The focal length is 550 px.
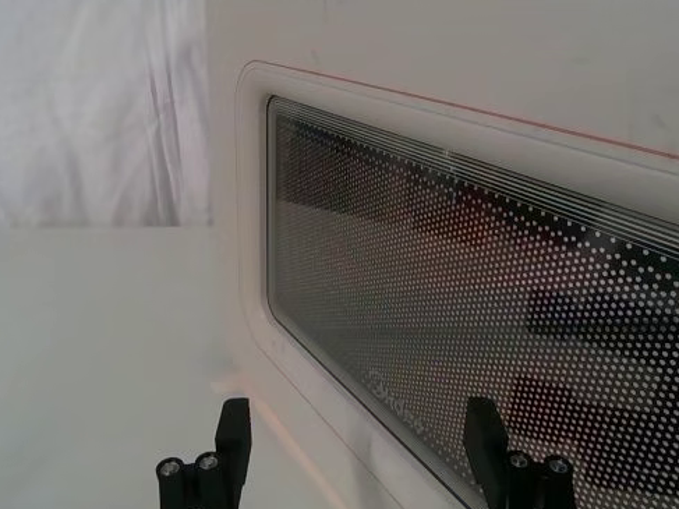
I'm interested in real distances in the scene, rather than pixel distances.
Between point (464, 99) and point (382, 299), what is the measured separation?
3.74 inches

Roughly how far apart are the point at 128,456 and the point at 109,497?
0.093ft

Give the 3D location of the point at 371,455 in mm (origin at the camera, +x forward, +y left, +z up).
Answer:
(255, -14, -91)

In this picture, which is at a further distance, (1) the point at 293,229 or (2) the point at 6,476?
(2) the point at 6,476

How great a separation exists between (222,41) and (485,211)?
183 mm

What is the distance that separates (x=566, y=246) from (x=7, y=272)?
1.684ft

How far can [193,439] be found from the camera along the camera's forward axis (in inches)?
13.27

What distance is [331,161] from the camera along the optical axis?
0.232 m

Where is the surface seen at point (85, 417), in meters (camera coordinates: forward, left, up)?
(0.350, 0.161, -0.103)

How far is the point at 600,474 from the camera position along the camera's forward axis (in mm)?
169

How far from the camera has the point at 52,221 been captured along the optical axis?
671 millimetres

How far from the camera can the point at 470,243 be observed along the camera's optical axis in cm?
18.2

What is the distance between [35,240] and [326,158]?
46.7 centimetres

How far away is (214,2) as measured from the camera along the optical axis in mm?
283

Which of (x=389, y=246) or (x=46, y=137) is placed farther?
(x=46, y=137)

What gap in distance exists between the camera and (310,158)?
24.4cm

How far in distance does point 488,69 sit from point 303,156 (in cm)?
11.7

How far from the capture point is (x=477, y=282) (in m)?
0.183

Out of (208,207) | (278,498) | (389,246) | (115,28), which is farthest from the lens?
(208,207)

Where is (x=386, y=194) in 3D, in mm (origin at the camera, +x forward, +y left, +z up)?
(205, -18, 22)

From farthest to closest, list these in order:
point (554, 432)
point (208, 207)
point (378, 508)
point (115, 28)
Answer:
1. point (208, 207)
2. point (115, 28)
3. point (378, 508)
4. point (554, 432)

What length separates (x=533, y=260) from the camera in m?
0.169

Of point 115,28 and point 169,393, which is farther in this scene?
point 115,28
